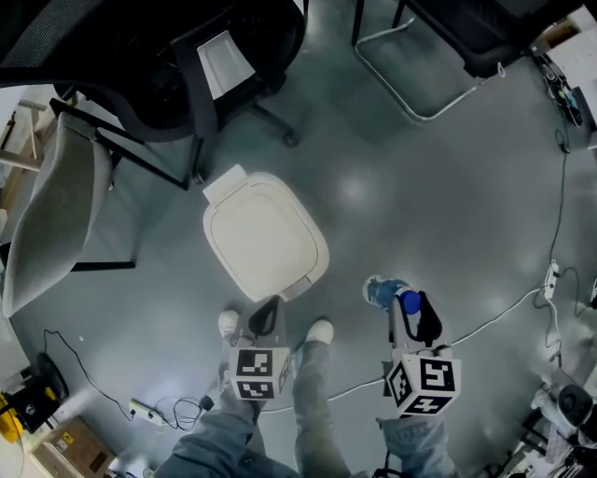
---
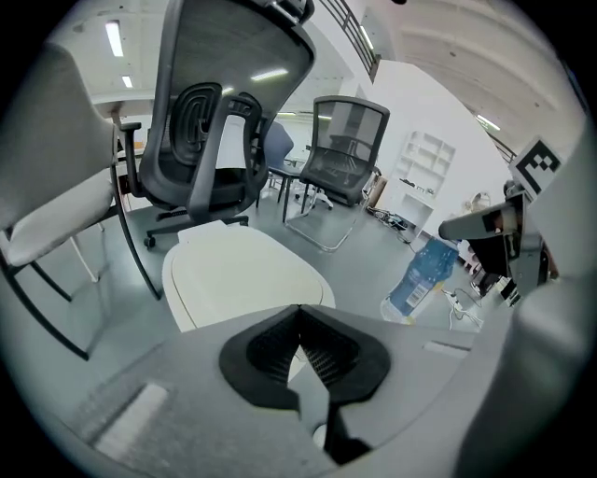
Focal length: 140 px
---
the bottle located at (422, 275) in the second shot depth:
164 mm
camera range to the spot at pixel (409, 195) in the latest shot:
2279 mm
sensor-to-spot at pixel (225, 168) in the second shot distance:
380 mm
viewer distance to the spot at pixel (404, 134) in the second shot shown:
2067 mm
